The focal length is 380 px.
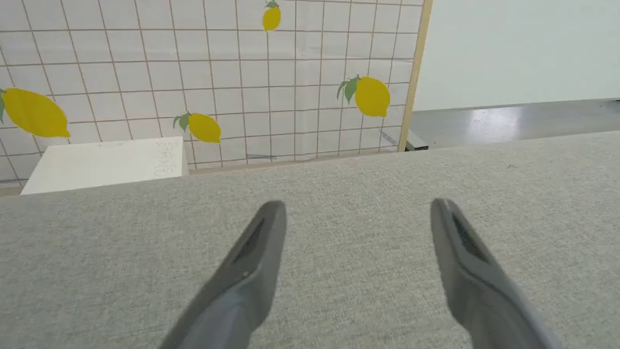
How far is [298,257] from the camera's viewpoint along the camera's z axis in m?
0.173

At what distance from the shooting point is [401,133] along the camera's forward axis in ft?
2.809

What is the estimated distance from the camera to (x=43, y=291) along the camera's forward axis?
0.157 m

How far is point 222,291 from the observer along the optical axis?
7.9 centimetres

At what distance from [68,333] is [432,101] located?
101.8 centimetres

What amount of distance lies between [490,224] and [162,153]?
1.971 feet

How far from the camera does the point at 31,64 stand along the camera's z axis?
1.992 ft

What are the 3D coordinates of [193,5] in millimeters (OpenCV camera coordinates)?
(-183, -268, 618)

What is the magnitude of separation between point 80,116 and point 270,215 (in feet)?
2.257

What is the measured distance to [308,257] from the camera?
0.173m

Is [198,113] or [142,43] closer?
[142,43]

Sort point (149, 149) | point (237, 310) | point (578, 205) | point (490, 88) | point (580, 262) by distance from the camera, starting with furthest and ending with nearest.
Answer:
point (490, 88) > point (149, 149) > point (578, 205) > point (580, 262) > point (237, 310)

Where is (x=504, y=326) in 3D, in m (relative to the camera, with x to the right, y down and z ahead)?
(0.037, 0.029, 0.067)

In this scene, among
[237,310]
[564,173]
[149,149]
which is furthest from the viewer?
[149,149]

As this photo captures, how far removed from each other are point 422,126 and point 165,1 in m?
0.709

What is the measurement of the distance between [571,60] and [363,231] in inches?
48.30

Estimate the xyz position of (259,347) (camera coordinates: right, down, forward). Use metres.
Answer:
(-0.018, 0.061, 0.132)

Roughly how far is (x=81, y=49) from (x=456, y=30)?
80.3 centimetres

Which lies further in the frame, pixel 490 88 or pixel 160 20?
pixel 490 88

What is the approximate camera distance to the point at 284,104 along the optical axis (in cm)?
74.6

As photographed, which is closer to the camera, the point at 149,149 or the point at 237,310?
the point at 237,310

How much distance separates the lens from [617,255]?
0.566 feet

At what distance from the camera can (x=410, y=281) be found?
159 millimetres
